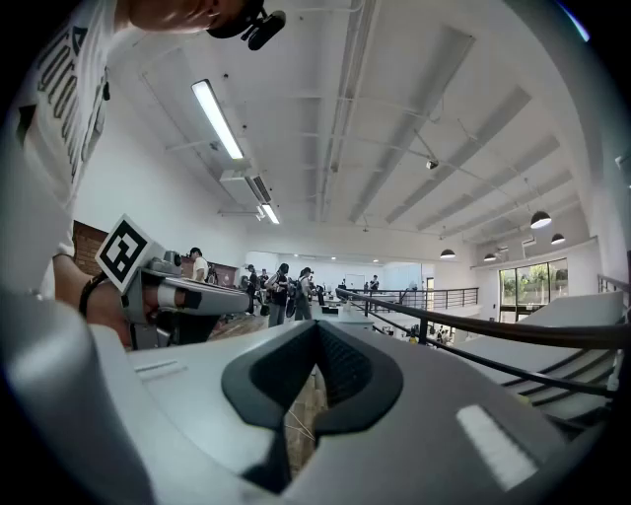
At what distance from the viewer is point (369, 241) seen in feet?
17.918

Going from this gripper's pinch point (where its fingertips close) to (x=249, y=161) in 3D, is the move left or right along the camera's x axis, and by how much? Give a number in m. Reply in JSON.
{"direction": "left", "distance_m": 1.298}

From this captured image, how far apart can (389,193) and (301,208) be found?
109.42 inches

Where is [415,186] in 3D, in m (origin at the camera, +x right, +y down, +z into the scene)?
(2.692, -1.621, 3.521)

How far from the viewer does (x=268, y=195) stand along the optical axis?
303.2cm

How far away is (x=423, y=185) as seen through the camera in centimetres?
342.0

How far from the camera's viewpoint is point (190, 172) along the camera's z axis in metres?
2.542

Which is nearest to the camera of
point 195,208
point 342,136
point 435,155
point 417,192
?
point 342,136

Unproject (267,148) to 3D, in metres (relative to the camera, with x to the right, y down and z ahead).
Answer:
(-0.958, -1.855, 2.466)

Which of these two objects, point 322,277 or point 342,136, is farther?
point 322,277

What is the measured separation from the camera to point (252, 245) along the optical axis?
17.868 feet

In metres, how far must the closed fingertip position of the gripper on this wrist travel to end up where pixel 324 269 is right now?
5.583

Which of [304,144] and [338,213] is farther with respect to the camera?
[338,213]

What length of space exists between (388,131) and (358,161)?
2.924ft

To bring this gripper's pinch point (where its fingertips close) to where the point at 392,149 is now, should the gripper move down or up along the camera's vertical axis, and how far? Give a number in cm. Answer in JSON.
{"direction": "up", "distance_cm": 194.2}

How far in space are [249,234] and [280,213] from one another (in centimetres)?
155.6

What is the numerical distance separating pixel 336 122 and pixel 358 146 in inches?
31.99

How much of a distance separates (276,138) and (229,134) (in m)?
0.980

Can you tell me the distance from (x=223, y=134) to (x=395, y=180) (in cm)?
377.4

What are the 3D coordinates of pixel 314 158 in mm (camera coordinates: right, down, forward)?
(-79, -1760, 2747)

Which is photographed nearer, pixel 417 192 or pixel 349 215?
pixel 417 192

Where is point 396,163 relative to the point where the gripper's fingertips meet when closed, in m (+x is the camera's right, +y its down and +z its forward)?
(1.590, -1.708, 2.454)

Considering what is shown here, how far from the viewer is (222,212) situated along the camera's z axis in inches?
153.73

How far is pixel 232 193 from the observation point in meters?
2.804

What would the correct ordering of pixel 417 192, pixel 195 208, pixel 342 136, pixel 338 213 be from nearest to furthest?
pixel 342 136 → pixel 195 208 → pixel 417 192 → pixel 338 213

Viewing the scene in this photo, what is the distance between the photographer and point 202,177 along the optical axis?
9.087 feet

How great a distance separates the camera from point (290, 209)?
479.7 cm
